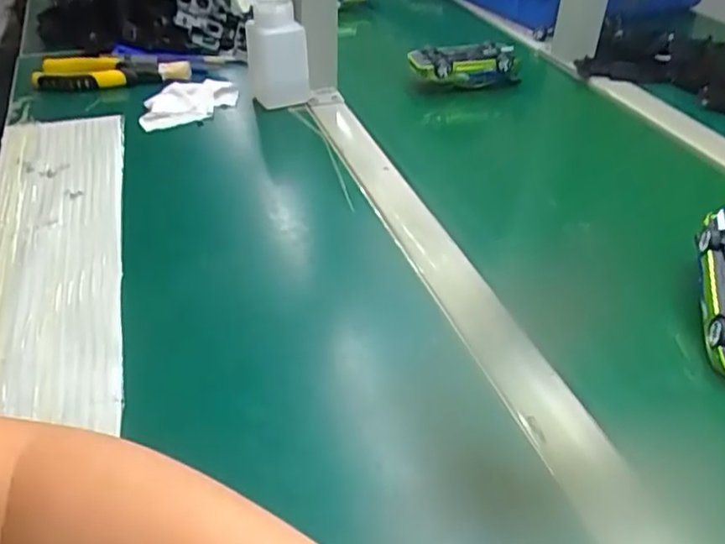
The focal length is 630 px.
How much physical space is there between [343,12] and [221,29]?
7.72 inches

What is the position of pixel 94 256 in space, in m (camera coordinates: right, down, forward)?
(-0.200, -0.012, 0.470)

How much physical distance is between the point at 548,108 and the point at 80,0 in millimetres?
638

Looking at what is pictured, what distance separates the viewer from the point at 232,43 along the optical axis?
2.665 feet

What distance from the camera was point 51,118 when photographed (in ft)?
2.125

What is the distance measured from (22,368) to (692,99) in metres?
0.728

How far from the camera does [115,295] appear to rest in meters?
0.440

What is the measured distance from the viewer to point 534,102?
847 mm

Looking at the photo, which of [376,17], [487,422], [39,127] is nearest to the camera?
[487,422]

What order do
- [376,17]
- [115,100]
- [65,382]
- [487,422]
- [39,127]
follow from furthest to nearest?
1. [376,17]
2. [115,100]
3. [39,127]
4. [487,422]
5. [65,382]

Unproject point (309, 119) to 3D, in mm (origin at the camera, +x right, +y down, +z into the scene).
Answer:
(-54, -154, 638)

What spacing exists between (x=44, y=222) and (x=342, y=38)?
24.54 inches

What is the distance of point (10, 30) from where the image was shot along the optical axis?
3.869 feet

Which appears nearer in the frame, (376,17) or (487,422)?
(487,422)

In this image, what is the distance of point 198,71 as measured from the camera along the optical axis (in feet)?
2.416

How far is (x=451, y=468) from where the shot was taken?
516mm

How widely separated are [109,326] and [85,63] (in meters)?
0.433

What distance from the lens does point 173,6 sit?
0.811 meters

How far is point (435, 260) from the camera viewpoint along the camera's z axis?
47.7 cm

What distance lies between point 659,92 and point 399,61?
491mm

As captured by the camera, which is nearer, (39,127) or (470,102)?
(39,127)

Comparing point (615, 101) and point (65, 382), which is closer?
point (65, 382)

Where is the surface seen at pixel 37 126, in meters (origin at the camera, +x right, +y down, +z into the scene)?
(-0.327, -0.146, 0.635)
